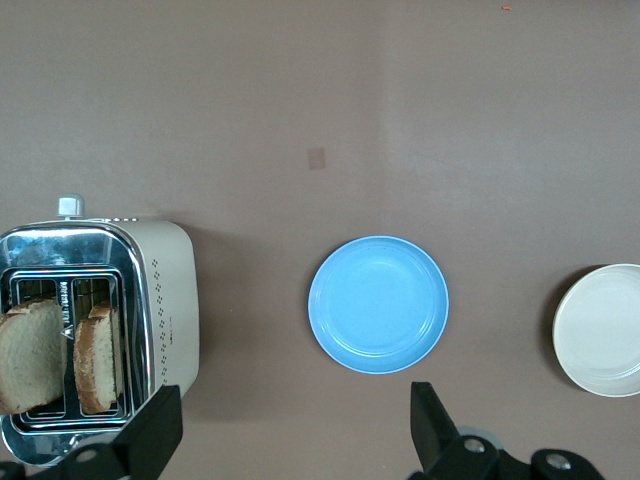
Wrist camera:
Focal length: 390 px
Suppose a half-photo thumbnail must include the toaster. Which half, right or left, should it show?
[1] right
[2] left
[2]
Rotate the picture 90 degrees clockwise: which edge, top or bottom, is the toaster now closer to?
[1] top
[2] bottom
[1]
